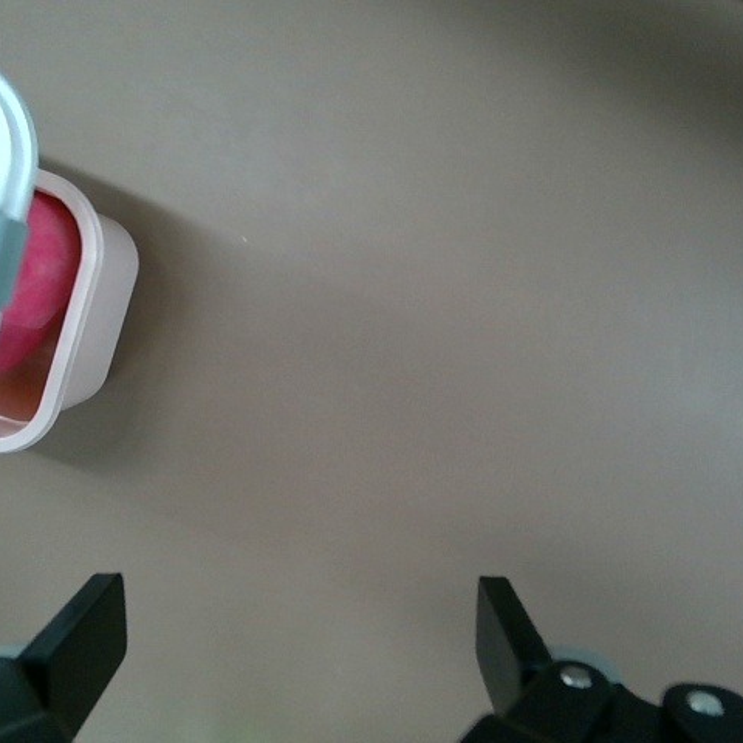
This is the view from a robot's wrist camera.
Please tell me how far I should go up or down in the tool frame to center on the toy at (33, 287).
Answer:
9.1 centimeters up
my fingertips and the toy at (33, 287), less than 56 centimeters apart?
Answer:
yes
